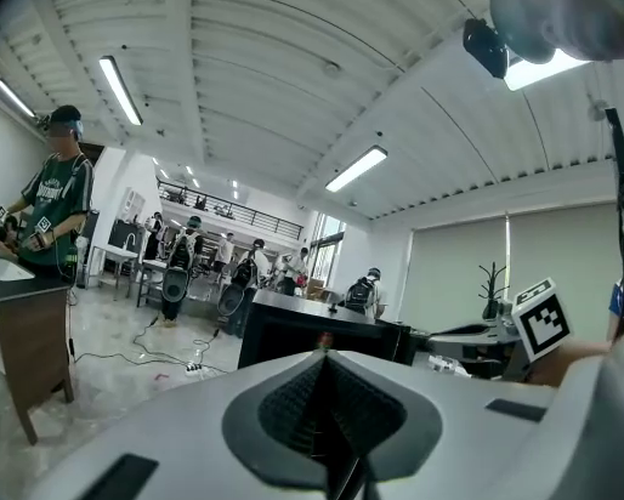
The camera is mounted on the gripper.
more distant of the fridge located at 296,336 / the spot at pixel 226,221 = The spot at pixel 226,221
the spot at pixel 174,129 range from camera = 2.20 metres
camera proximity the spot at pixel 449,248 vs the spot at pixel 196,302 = The spot at pixel 449,248
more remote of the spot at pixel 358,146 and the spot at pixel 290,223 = The spot at pixel 290,223
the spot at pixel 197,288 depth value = 2.95 metres
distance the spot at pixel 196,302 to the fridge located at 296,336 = 3.10 metres
